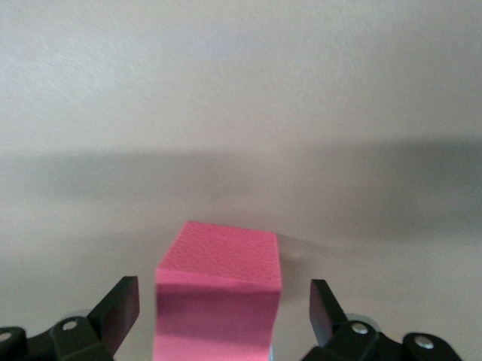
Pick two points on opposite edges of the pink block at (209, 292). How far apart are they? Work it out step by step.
Real size ≈ 5.7 cm
Edge pixels: (157, 290), (279, 295)
Size in the image = √((279 − 157)² + (295 − 290)²) = 122 px
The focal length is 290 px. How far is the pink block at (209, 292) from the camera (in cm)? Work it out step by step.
Depth = focal length × real size / size in the image = 290 × 5.7 / 122 = 13.5 cm
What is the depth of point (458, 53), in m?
0.160
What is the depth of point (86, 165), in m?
0.184
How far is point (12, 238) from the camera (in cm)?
19.9
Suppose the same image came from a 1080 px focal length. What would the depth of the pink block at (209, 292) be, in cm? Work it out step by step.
Depth = focal length × real size / size in the image = 1080 × 5.7 / 122 = 50.5 cm
